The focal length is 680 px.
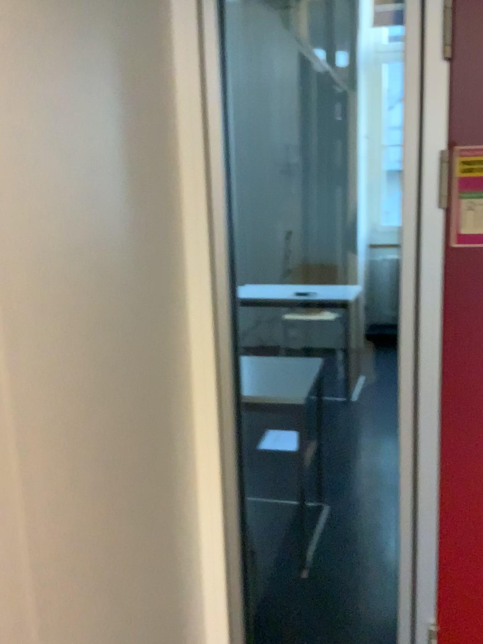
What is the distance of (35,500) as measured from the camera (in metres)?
1.01

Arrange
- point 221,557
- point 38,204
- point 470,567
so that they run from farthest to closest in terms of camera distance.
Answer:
point 221,557 → point 470,567 → point 38,204

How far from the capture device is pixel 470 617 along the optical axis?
64.4 inches

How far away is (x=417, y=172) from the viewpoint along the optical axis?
57.2 inches

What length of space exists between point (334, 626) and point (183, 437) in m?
1.17

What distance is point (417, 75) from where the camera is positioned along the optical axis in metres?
1.41

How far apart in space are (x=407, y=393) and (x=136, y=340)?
634 mm

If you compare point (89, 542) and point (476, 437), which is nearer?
point (89, 542)

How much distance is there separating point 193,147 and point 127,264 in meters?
0.40

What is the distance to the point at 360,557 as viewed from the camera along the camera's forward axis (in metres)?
2.82

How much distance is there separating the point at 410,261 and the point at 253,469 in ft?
7.79

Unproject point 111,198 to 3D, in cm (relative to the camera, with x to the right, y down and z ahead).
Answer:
(-24, -23, 124)

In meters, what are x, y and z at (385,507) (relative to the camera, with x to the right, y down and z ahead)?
(0.69, 0.89, 3.25)

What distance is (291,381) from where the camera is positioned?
3.04 m

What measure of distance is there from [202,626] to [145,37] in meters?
1.44

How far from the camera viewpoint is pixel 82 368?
115 cm

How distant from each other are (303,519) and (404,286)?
6.24 feet

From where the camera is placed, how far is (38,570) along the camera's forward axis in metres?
1.03

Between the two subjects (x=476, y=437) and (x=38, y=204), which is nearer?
(x=38, y=204)

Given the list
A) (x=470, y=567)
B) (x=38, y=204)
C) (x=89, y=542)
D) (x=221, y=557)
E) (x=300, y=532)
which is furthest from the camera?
(x=300, y=532)

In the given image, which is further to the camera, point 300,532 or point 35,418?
point 300,532

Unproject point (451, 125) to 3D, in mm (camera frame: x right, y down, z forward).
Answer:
(441, -411, 1405)

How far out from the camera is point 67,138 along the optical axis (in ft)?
3.55
